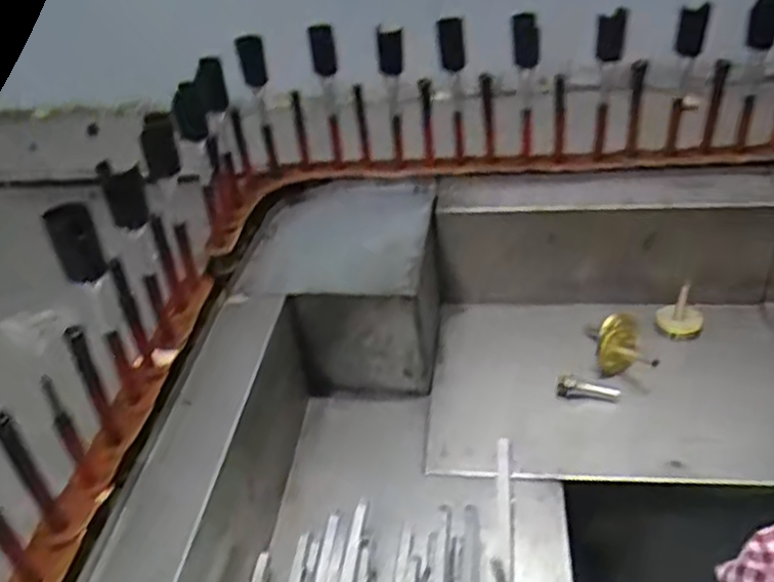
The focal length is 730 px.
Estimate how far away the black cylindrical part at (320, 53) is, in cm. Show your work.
Endpoints: (319, 24), (327, 77)
True size ≈ 7.9 cm
Size in pixels = √((327 − 319)² + (77 − 24)²) = 54 px
Distance from the camera = focal length × true size / size in pixels = 730 × 7.9 / 54 = 106.8 cm
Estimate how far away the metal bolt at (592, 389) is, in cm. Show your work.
Endpoints: (555, 387), (621, 392)
True size ≈ 9.3 cm
Size in pixels = √((621 − 555)² + (392 − 387)²) = 66 px
Distance from the camera = focal length × true size / size in pixels = 730 × 9.3 / 66 = 102.9 cm
